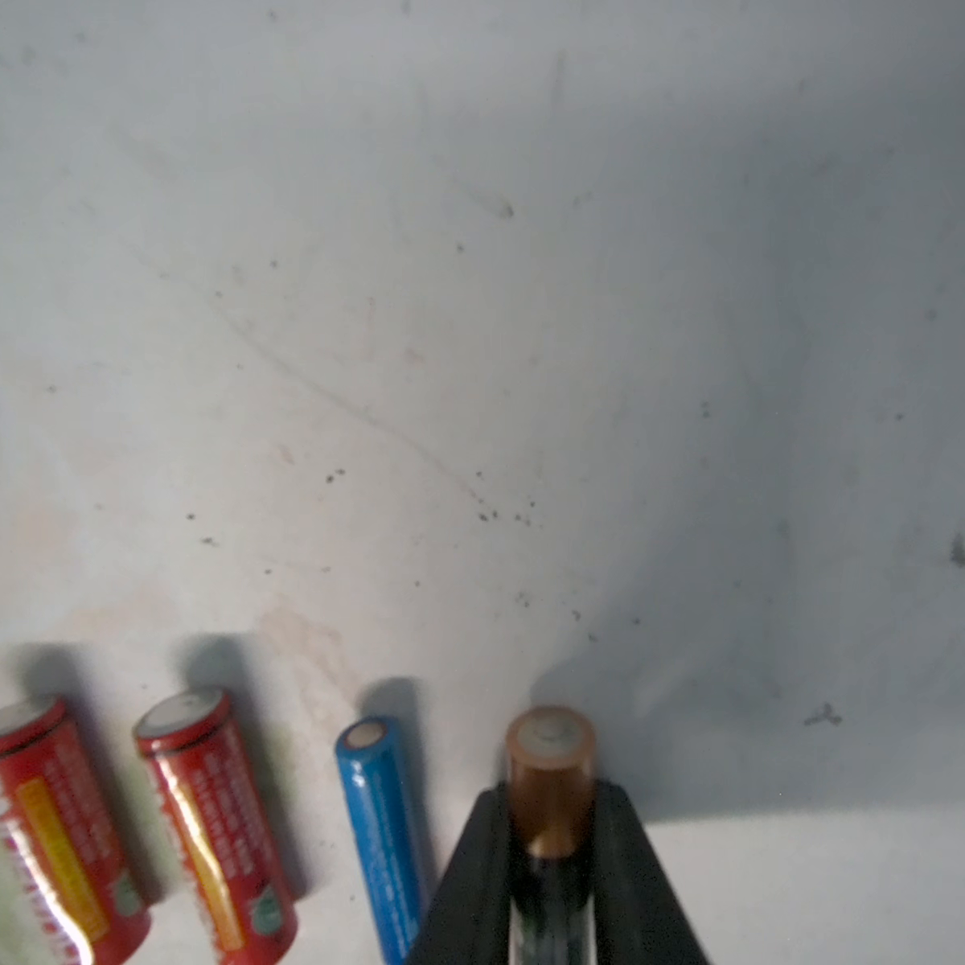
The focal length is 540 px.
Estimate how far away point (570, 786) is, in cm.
8.1
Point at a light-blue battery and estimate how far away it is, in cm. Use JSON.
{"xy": [372, 772], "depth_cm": 8.8}
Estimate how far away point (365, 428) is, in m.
0.083
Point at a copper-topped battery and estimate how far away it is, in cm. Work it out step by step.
Position in the image: (549, 741)
Edge pixels: (508, 782), (593, 782)
Apparent size = 593 - 508 = 85 px
Physical size ≈ 1.3 cm
Distance = focal length × physical size / apparent size = 540 × 1.3 / 85 = 8.3 cm
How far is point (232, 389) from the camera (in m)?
0.082
